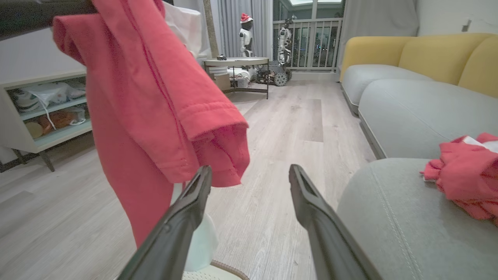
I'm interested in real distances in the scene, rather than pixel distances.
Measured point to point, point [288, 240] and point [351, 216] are 325 mm apart.
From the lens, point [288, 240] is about 674 mm away.
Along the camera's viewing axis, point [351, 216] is 418 mm out.
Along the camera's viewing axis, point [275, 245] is 661 mm out.
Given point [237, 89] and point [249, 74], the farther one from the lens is point [249, 74].
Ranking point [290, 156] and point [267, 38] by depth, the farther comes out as point [267, 38].
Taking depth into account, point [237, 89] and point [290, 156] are 1677 mm apart.
